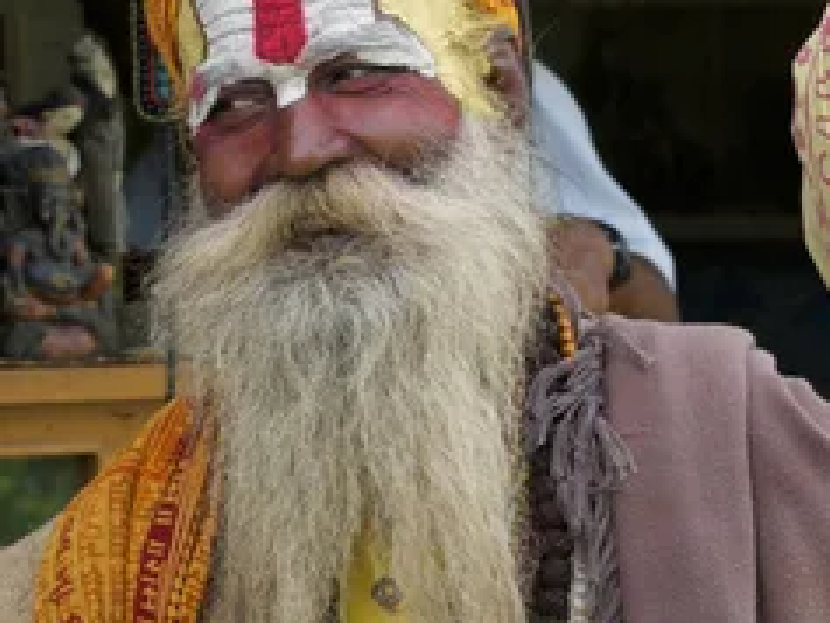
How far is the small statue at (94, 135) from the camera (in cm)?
511.3
